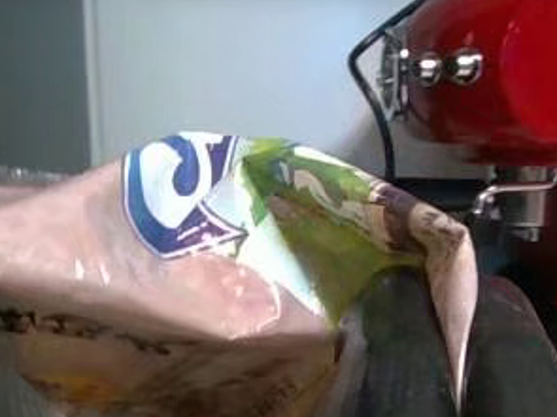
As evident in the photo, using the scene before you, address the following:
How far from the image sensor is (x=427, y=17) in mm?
435

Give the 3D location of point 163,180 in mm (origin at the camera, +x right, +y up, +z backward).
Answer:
(-14, 3, -100)

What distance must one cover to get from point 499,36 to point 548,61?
0.028 m

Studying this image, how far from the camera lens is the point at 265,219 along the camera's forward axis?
10.1cm

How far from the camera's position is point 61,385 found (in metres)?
0.105

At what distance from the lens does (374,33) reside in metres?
0.484

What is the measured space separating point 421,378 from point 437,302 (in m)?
0.013

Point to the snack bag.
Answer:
(146, 285)

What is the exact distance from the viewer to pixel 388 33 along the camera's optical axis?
18.46 inches

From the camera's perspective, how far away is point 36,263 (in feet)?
0.281

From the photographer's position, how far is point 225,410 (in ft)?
0.350

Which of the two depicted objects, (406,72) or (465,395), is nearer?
(465,395)

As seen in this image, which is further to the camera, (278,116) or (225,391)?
(278,116)

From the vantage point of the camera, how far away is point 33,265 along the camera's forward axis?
0.279 feet

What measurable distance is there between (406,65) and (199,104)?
0.616ft

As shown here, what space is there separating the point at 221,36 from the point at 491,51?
0.799 ft

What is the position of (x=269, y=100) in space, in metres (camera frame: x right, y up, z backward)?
(-0.006, 0.079, -0.580)
